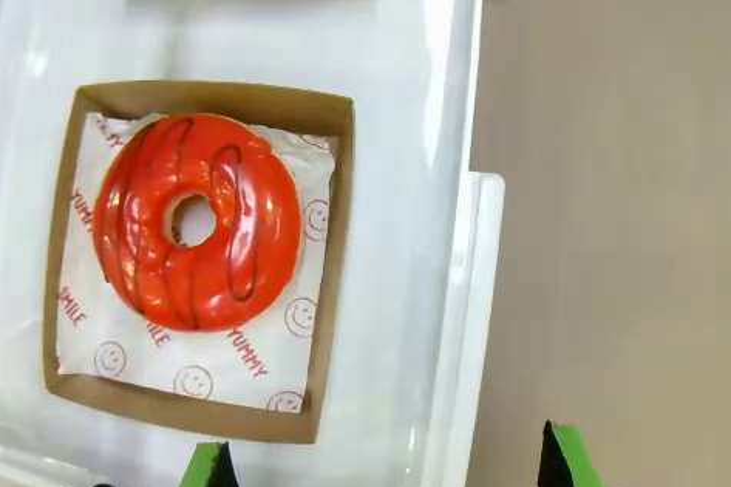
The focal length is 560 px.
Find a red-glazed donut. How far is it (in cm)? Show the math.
Pixel: (209, 286)
Edges: (197, 115), (197, 330)
Size in the image = 330 − 115 = 215 px
True size ≈ 8.9 cm
Depth = focal length × true size ÷ size in the image = 560 × 8.9 ÷ 215 = 23.2 cm
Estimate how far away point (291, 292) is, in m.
0.247
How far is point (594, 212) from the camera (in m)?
0.244
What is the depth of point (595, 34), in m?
0.239
